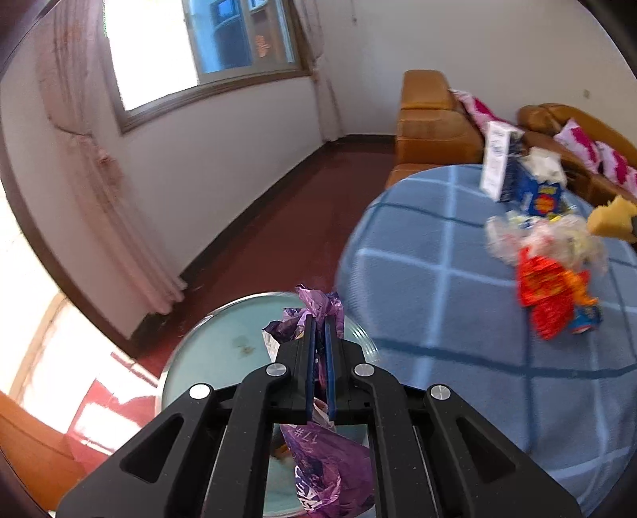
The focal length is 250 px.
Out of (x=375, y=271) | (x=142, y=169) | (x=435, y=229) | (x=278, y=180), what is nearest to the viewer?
(x=375, y=271)

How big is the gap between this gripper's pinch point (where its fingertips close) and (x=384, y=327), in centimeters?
9.3

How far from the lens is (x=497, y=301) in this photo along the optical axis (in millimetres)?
200

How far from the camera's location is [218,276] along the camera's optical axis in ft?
4.107

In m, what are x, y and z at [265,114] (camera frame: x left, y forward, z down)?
(0.375, 1.471, -1.029)

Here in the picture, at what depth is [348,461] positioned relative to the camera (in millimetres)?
89

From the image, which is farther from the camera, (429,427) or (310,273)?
(310,273)

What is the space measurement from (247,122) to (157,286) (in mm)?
1121

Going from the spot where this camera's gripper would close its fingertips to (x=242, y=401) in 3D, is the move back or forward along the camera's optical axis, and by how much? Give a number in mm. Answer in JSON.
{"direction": "back", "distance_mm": 70}

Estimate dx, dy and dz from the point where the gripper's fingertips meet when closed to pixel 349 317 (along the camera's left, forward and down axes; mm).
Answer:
(-29, 97, 18)

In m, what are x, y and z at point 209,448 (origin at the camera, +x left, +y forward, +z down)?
(0.032, 0.051, 0.054)

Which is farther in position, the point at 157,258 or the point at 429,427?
the point at 157,258

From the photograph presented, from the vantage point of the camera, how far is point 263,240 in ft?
4.686

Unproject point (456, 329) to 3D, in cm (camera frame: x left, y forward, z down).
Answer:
(-12.0, 18.6, 5.9)

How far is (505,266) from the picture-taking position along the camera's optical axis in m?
0.230

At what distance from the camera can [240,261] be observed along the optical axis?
131.7 cm

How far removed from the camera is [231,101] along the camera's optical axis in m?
1.170

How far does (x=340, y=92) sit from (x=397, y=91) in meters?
0.578

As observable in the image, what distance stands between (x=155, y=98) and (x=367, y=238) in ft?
4.060

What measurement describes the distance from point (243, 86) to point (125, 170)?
3.054 feet

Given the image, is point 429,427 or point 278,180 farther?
point 278,180

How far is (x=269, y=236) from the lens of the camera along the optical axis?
4.785 feet

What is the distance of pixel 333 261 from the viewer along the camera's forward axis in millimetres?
1220

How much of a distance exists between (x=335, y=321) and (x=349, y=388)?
1.71 inches

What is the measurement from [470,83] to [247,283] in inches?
101.06

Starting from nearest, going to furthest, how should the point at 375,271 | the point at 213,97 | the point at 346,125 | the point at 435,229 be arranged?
1. the point at 375,271
2. the point at 435,229
3. the point at 213,97
4. the point at 346,125

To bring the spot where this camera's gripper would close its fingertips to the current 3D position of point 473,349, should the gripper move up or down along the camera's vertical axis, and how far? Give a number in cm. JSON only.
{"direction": "down", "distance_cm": 3.9}
